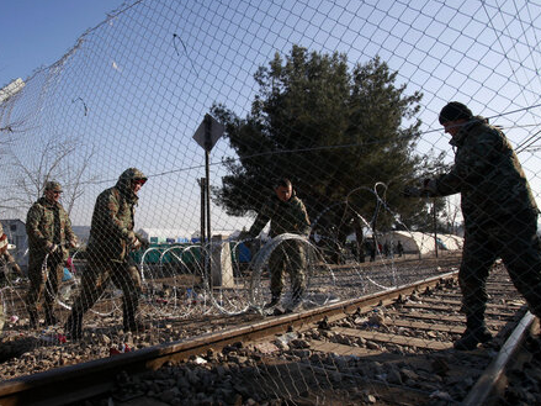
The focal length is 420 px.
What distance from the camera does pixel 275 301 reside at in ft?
17.1

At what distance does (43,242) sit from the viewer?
4721 mm

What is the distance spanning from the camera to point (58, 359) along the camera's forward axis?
313 cm

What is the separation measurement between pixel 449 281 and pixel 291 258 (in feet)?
11.9

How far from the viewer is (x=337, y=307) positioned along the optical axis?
442 centimetres

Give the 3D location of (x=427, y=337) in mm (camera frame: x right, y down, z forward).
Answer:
(1289, 1123, 3735)

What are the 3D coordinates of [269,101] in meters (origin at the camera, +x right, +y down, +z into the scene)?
(-0.03, -1.29, 5.42)

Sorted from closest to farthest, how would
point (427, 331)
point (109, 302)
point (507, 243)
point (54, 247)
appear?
point (507, 243), point (427, 331), point (54, 247), point (109, 302)

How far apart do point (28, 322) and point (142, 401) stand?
11.5 ft

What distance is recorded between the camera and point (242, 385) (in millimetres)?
2437

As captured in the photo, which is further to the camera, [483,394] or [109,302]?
[109,302]

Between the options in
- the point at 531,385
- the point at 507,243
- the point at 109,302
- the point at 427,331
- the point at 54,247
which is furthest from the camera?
the point at 109,302

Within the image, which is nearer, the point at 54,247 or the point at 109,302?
the point at 54,247

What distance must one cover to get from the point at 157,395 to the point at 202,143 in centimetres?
263

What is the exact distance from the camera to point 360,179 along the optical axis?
363 inches

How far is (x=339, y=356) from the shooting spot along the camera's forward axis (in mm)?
3049

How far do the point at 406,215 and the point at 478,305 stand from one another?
11689 mm

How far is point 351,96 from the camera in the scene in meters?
5.45

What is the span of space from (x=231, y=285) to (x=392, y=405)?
6398mm

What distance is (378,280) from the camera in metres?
9.25

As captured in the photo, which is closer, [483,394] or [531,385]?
[483,394]

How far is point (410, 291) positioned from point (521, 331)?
9.62ft

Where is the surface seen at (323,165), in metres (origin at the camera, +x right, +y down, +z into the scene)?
(0.97, -0.70, 8.15)
